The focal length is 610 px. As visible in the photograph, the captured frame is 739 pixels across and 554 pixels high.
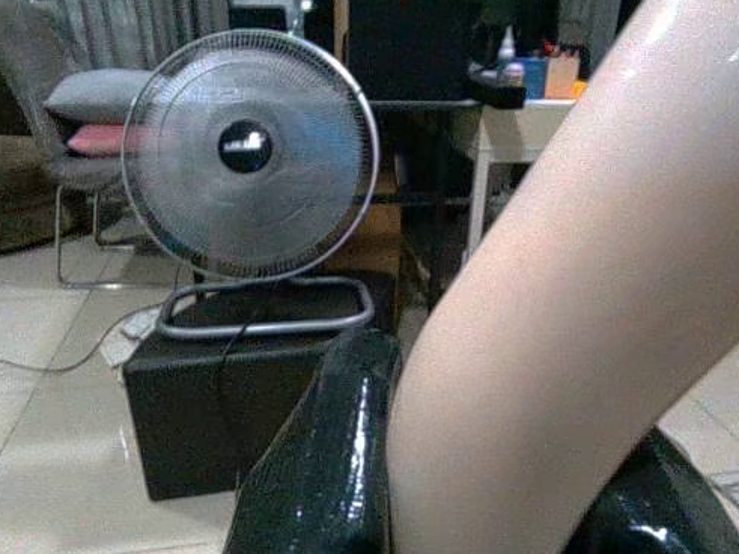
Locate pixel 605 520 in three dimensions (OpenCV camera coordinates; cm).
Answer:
(2.3, 2.3, 5.7)

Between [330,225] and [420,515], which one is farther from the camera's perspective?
[330,225]

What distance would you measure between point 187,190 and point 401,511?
1015 millimetres

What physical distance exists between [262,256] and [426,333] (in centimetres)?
98.4

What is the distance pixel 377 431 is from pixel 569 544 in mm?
23

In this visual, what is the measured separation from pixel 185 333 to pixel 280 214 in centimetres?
25.1

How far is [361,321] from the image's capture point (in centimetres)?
106.3

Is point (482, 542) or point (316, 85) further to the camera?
point (316, 85)

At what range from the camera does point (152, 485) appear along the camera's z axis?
40.76 inches

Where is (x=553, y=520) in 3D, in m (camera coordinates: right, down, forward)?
(0.018, 0.024, 0.058)

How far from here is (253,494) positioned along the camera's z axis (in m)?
0.058

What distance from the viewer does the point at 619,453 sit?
2.26 inches

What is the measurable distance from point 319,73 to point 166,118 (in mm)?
263

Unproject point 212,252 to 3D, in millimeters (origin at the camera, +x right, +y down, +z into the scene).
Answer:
(-260, -41, 1029)

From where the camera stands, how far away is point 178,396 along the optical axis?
983 millimetres

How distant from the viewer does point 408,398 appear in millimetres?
63

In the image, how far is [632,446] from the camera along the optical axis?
2.31 inches

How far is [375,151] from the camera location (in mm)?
1035

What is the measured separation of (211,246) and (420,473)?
3.301 feet

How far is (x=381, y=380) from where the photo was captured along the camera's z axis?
71 mm

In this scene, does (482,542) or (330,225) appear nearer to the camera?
(482,542)
